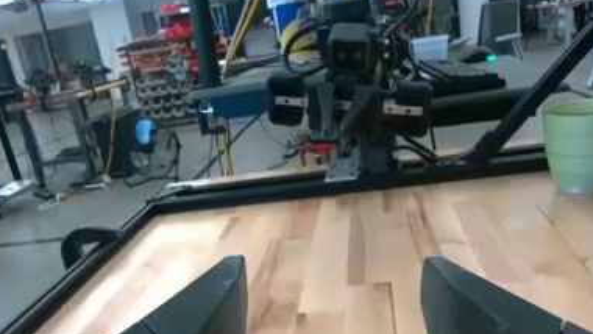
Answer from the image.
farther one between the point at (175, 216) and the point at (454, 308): the point at (175, 216)
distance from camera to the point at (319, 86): 21.4 in
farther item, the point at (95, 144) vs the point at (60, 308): the point at (95, 144)
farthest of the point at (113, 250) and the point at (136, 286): the point at (113, 250)
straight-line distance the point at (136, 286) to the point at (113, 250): 3.5 in
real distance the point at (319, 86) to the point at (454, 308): 18.4 in
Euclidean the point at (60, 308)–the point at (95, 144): 126.5 in
